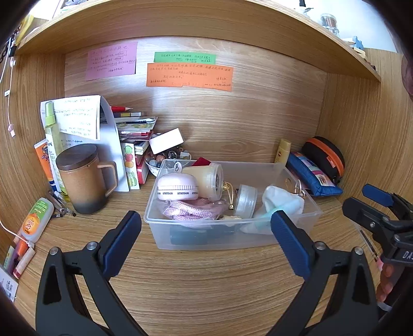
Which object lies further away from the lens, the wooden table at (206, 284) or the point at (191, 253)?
Looks like the point at (191, 253).
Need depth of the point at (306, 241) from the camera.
Close to 6.5 cm.
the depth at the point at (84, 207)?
Roughly 22.4 cm.
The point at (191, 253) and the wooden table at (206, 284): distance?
Estimated: 5.6 cm.
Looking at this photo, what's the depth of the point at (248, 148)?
About 44.1 cm.
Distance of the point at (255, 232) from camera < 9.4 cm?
No
